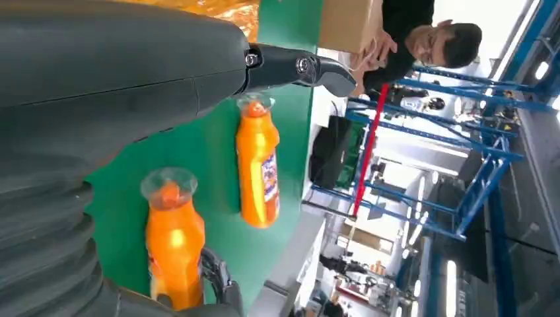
[INFO] camera range to the spot at pixel (171, 262): 33.4 centimeters
[INFO] the held bottle at (173, 251) camera depth: 33.1 centimeters
[INFO] the spot at pixel (160, 138) camera depth: 34.5 centimeters
[INFO] farther one between the spot at pixel (474, 51) and the spot at pixel (162, 192): The spot at pixel (474, 51)
[INFO] depth reading for the spot at pixel (116, 272): 33.5 centimeters
[INFO] lens-to-spot at pixel (142, 255) distance: 36.9 centimeters
